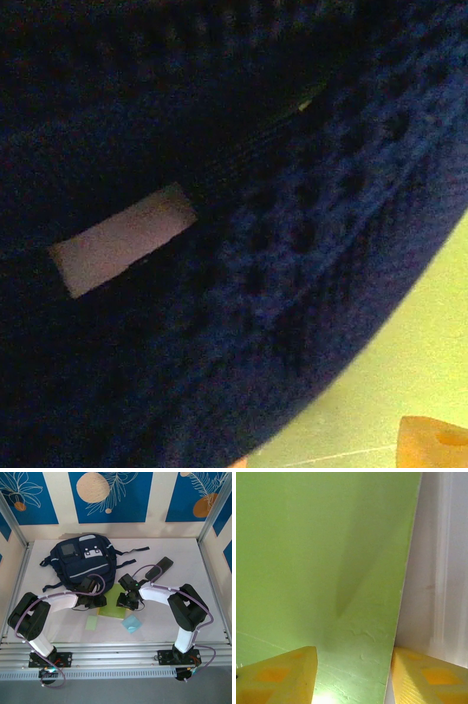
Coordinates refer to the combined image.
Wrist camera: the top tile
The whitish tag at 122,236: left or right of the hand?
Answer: Confirmed: left.
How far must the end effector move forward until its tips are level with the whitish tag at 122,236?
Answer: That'd be 0.6 centimetres.
